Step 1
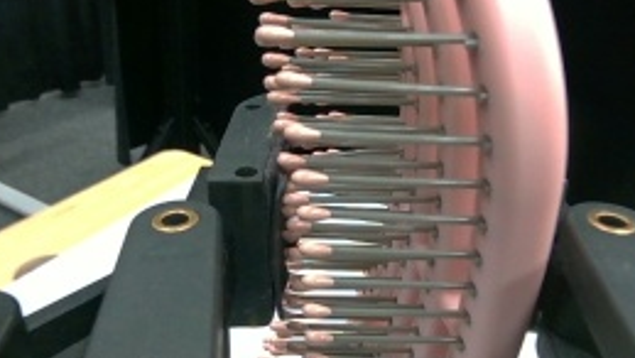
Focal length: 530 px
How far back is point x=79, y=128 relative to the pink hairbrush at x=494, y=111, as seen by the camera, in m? Roughly 2.07 m
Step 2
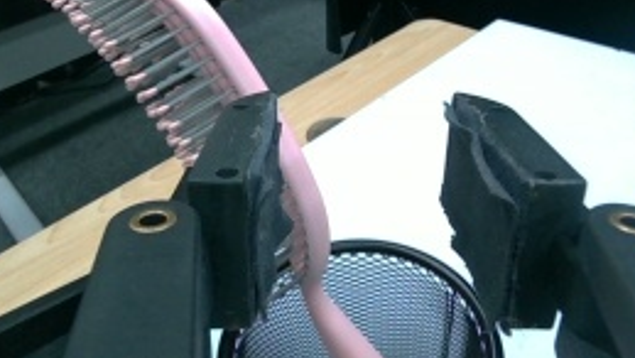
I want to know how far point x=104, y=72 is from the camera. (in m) Roughly 2.03 m
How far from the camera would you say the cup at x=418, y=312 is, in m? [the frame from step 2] Roughly 0.21 m
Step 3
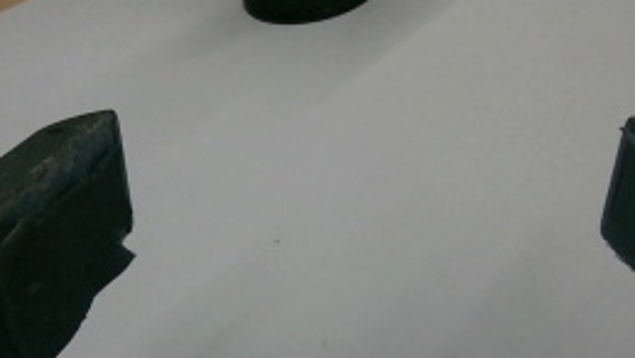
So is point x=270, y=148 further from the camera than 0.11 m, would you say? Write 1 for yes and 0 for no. 1
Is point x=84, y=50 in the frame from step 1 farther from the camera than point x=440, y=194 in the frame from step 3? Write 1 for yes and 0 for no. 1
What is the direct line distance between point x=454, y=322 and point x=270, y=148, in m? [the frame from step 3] Roughly 0.11 m
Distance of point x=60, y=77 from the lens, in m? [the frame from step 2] Roughly 1.94 m
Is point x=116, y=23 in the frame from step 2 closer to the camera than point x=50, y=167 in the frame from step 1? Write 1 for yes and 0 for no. 1
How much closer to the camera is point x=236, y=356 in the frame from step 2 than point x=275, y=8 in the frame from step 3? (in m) 0.11 m
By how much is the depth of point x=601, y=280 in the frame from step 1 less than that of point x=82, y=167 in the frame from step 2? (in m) 1.49 m
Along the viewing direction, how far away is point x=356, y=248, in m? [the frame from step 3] Roughly 0.17 m
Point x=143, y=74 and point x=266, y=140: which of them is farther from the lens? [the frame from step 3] Point x=143, y=74
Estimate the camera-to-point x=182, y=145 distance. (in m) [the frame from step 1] Roughly 1.55 m
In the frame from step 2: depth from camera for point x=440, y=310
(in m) Roughly 0.20 m
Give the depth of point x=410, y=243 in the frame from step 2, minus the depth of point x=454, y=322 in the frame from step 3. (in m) 0.19 m
